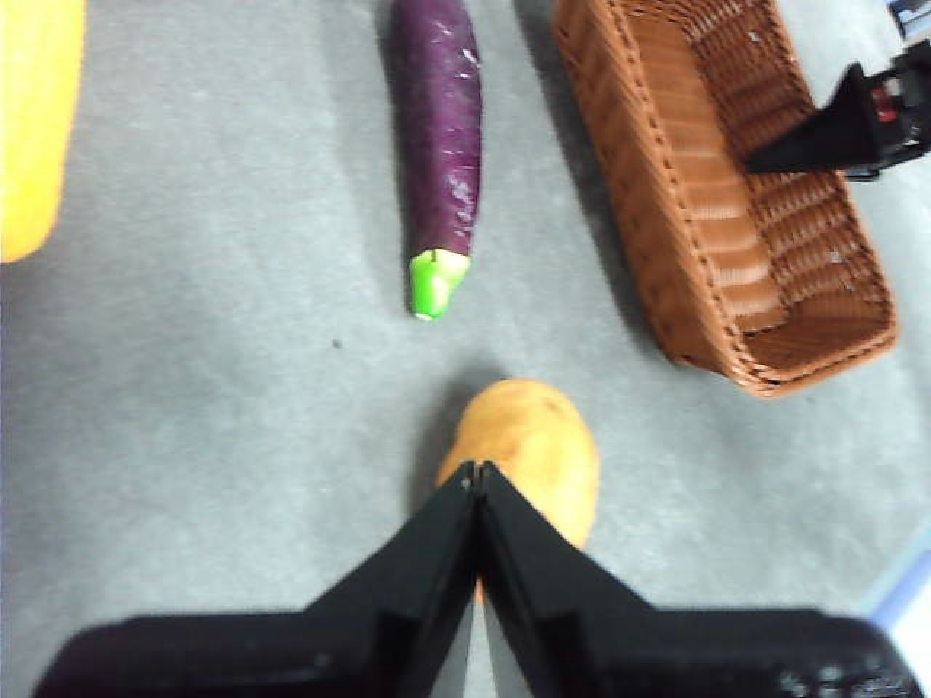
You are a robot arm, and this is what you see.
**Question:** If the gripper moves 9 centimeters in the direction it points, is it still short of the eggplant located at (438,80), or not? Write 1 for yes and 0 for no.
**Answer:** 1

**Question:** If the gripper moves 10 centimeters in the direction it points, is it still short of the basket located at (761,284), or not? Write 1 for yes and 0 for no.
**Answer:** 1

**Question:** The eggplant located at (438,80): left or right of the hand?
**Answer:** The eggplant located at (438,80)? left.

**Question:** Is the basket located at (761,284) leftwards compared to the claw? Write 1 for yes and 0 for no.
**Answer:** 0

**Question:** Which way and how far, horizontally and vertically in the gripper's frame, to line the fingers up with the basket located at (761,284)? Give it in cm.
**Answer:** It's 20.0 centimeters right and 4.8 centimeters down in the gripper's frame.

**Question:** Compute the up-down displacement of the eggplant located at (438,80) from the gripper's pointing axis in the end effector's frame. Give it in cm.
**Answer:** It's 8.1 centimeters up.

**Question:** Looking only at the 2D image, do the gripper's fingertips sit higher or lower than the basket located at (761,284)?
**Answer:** The gripper's fingertips are lower in the 2D image.

